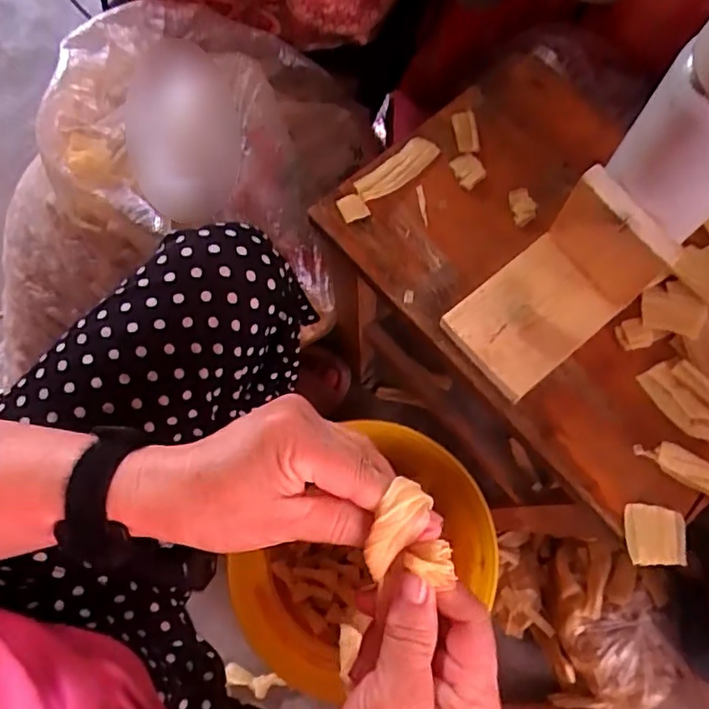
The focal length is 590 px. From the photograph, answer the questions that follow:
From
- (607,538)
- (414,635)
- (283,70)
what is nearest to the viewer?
(414,635)

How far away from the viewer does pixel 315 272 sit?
23.18 inches

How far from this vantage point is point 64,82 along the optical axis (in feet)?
1.778

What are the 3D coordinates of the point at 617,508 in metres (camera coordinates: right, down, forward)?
(0.173, 0.101, 0.386)

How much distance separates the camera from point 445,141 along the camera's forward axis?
0.477 m

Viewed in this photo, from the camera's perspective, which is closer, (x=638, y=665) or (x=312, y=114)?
(x=312, y=114)

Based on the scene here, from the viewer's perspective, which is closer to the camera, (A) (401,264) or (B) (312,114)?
(A) (401,264)

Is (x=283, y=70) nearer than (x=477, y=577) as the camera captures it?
No

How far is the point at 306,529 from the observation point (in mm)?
268

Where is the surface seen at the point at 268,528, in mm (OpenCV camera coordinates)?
(-38, 78, 264)

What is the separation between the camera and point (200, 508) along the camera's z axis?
26.3 cm

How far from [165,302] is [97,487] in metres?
0.157

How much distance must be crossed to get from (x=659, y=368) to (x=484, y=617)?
0.238m

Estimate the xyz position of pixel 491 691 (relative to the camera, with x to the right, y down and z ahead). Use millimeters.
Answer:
(60, 148, 257)

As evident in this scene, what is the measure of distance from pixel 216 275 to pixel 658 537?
33.5 centimetres

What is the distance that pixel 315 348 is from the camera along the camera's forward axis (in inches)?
31.54

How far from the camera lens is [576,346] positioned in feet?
1.357

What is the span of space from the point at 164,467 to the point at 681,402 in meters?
0.340

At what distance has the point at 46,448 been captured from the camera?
29.5 centimetres

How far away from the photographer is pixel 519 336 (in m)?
0.411

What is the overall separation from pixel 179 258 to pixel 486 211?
0.233m

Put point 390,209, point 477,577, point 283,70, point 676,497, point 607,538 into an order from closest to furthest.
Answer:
1. point 676,497
2. point 390,209
3. point 477,577
4. point 283,70
5. point 607,538

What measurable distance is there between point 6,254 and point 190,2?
35.7 cm
